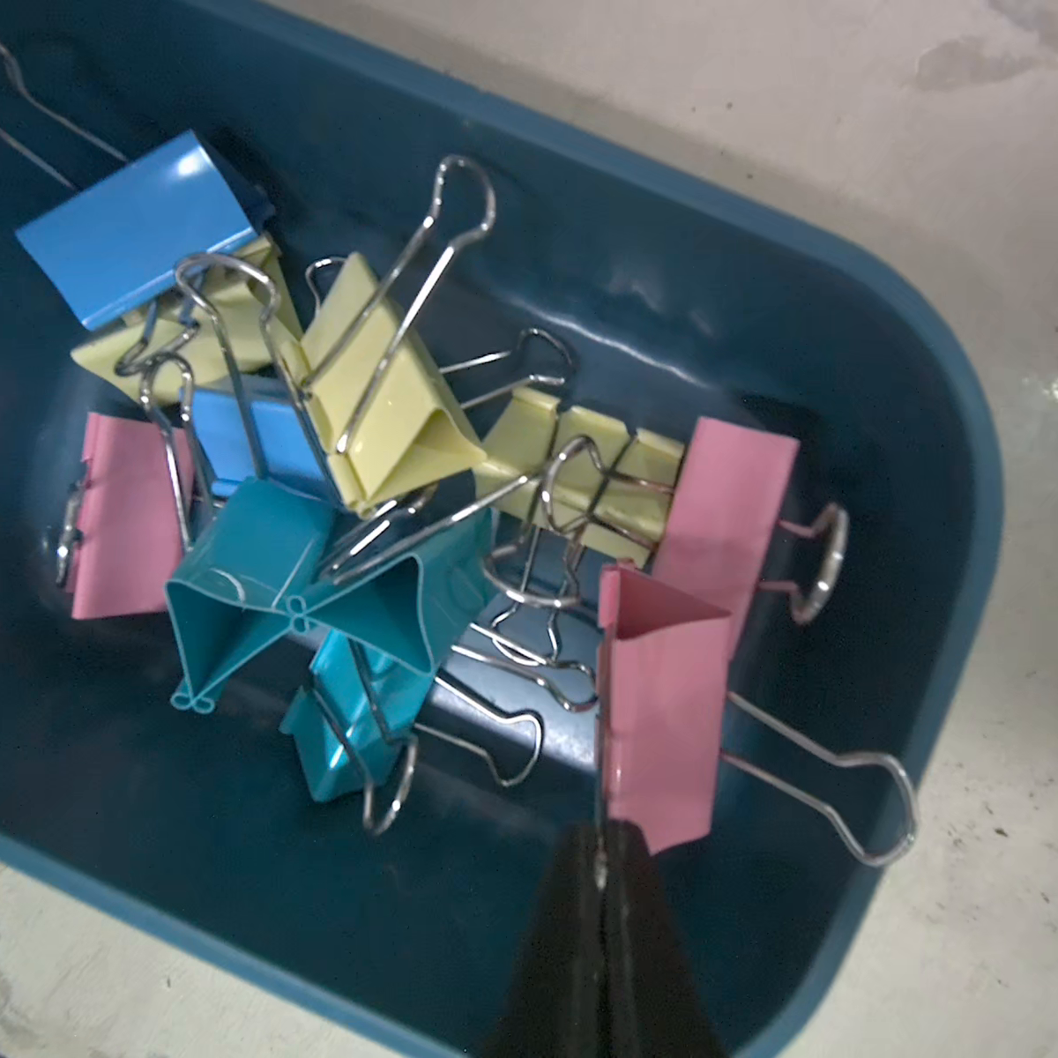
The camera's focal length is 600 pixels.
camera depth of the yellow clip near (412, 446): 5.4 inches
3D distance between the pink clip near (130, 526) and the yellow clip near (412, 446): 3.6 inches
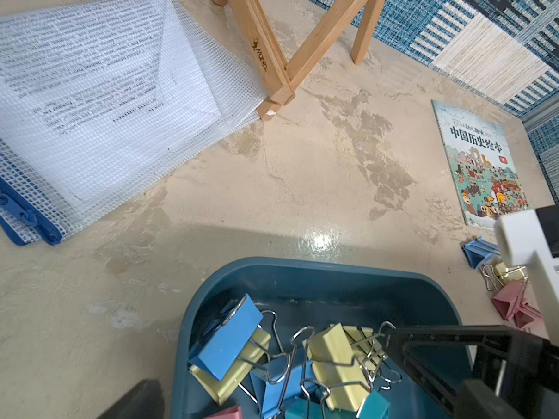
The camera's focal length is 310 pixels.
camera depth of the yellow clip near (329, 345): 9.1 inches
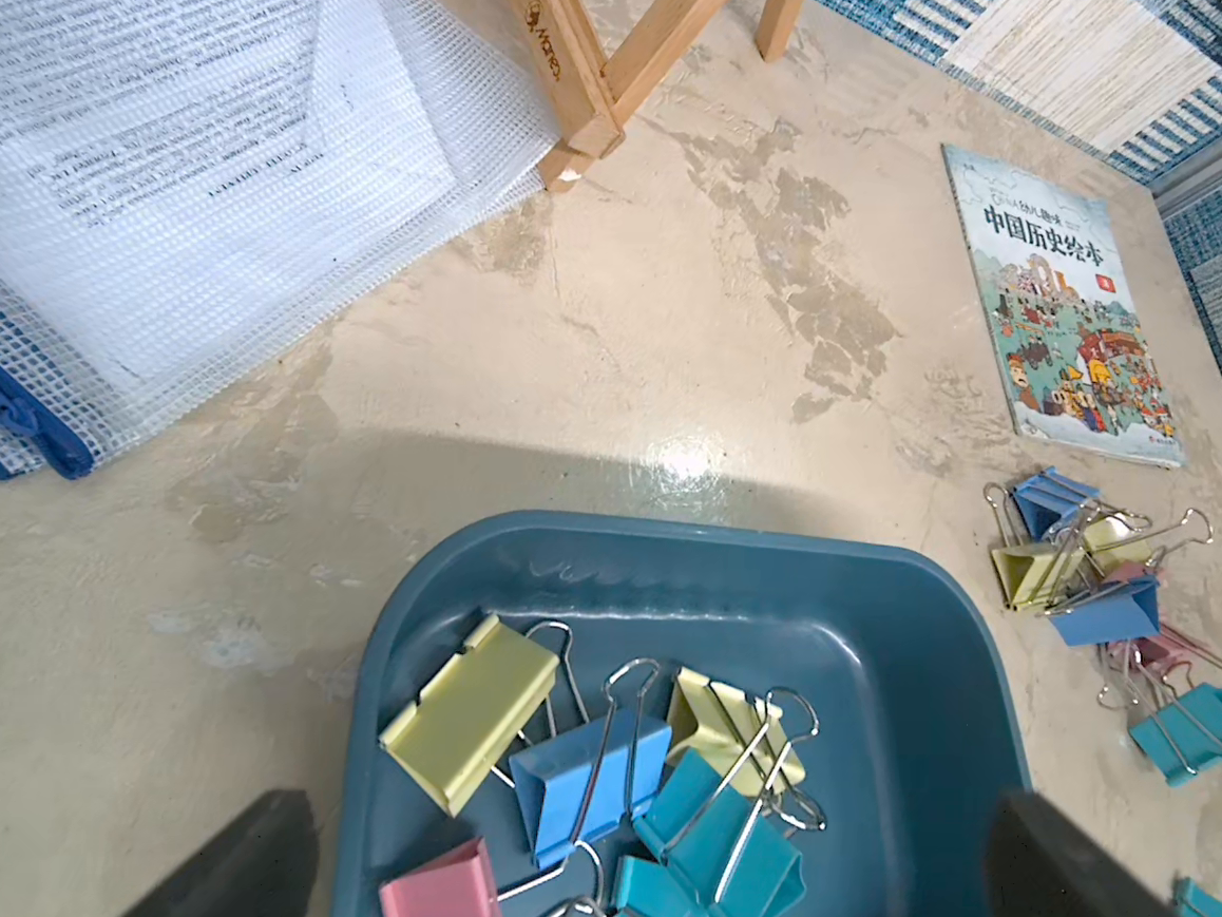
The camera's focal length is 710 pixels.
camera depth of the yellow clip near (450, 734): 8.5 inches
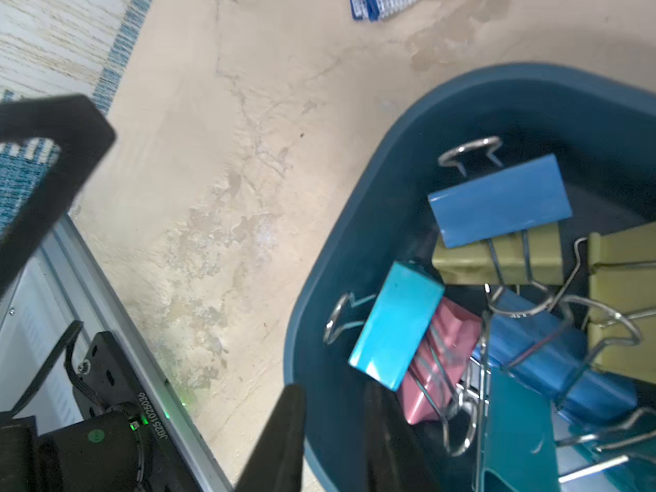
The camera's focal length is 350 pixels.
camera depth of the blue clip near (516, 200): 5.7 inches
